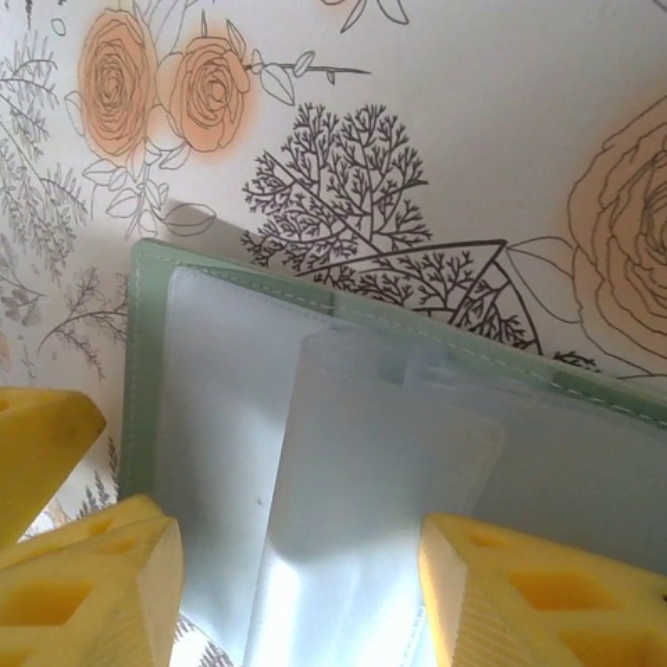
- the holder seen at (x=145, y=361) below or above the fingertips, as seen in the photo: Above.
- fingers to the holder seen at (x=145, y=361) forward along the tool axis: 0.072 m.
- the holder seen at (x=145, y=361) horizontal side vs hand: Left.
